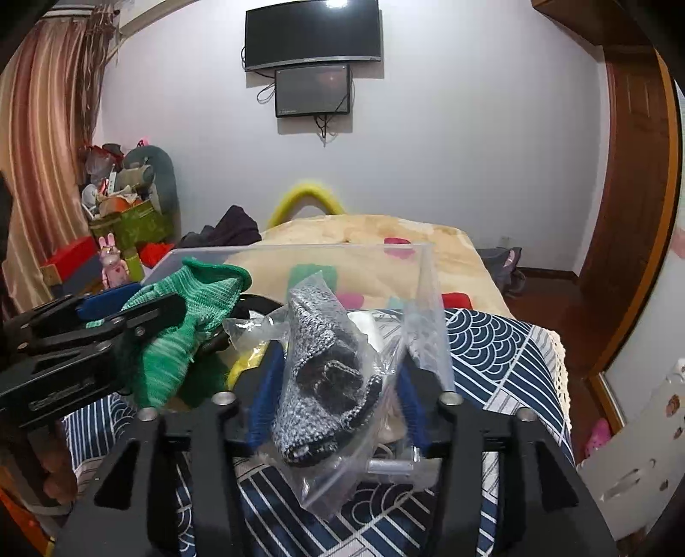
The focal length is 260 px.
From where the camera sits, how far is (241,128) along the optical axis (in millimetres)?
1245

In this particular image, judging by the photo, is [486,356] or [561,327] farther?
[561,327]

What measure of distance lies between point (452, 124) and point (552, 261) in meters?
1.283

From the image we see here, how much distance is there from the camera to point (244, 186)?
4.723 ft

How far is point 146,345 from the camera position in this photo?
10.7 cm

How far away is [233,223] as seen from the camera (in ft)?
2.633

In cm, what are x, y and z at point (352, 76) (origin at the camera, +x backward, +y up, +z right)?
(-105.9, 107.8, 8.8)

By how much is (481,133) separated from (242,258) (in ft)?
4.993

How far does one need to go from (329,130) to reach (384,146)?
1.007 ft

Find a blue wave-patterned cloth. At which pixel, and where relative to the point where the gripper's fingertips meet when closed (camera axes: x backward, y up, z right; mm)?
[492, 343], offset (-69, -14, 136)

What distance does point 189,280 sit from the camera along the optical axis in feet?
0.526

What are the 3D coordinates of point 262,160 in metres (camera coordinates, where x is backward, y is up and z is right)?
(-1.351, 0.712, -0.415)

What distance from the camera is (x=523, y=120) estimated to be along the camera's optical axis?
1030 mm

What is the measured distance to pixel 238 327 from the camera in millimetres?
144

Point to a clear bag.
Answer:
[326,377]

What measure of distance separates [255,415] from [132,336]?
8.0cm

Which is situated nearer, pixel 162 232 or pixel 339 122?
pixel 339 122

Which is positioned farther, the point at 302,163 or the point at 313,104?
the point at 302,163

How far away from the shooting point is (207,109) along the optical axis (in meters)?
1.172
